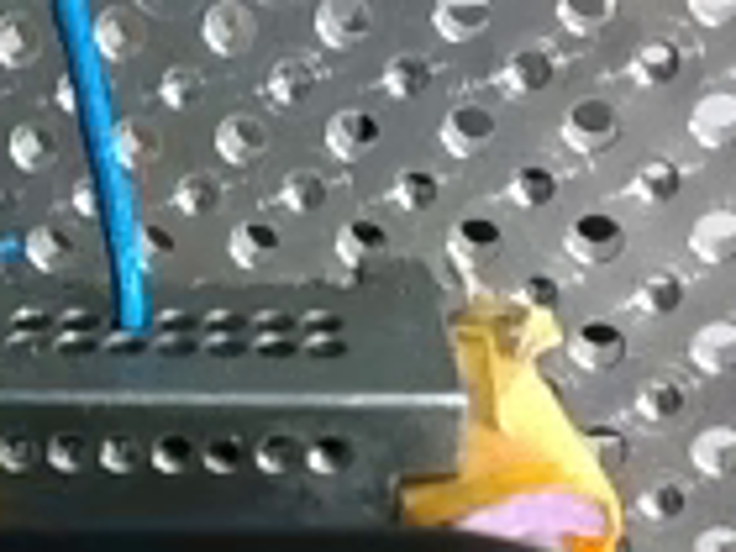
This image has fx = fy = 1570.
(1) Need to know if the point at (381, 113) is further from the camera than the grey connector near (165, 402). Write 1 for yes and 0 for no.
Solution: 1
(2) Which one is more distant from the lens: the point at (428, 202) or the point at (160, 512)?
Solution: point at (428, 202)
(3) What is the Euclidean distance between the point at (123, 533) and the grey connector near (165, 402)? Report lengths in inches. Leave out the unit.
Solution: 1.0
(4) Figure out whether the point at (13, 381) or the point at (81, 212) is nearer the camera.
Solution: point at (13, 381)
(5) Between the point at (107, 396) and the point at (123, 533), which is further from where the shot was taken?
Solution: point at (107, 396)
(6) How far apart, point to point, are the point at (107, 396) and the point at (13, 381)? Report lengths in inches. Leave out the unit.
Solution: 0.3
